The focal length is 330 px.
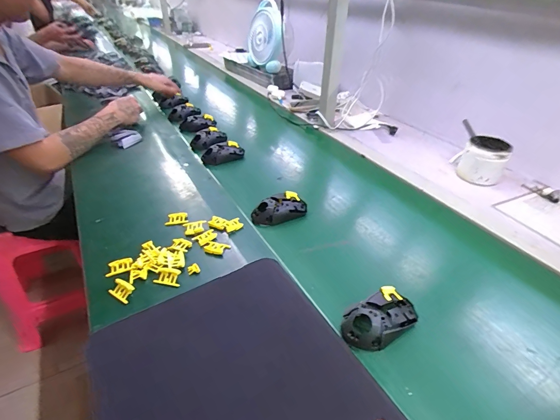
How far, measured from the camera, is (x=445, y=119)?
1100mm

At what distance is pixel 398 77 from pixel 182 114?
2.427 feet

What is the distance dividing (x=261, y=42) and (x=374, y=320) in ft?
4.313

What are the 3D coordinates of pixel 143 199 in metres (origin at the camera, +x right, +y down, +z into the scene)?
(-0.309, -0.024, 0.746)

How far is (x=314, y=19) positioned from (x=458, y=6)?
1.980 feet

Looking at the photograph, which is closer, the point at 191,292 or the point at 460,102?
the point at 191,292

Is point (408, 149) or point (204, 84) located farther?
point (204, 84)

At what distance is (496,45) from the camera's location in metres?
0.885

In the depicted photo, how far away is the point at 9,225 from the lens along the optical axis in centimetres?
97.3

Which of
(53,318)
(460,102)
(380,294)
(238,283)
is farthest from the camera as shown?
(53,318)

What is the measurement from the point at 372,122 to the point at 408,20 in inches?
12.04

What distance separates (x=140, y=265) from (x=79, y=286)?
34.49 inches

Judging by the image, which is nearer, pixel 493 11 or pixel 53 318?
pixel 493 11

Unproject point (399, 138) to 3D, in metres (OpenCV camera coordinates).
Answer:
(0.376, -0.227, 1.044)

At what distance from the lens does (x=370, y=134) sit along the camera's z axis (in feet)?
3.474

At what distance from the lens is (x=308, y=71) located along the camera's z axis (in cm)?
133.6

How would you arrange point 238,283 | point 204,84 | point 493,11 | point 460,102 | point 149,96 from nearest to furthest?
point 238,283 < point 493,11 < point 460,102 < point 149,96 < point 204,84

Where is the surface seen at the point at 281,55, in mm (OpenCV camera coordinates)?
(4, -628, 1346)

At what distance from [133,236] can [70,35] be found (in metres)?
1.154

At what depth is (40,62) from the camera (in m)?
0.944

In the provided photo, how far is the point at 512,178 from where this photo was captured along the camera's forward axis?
83.3cm

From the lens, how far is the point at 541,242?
0.636 meters

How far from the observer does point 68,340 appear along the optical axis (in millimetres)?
1217
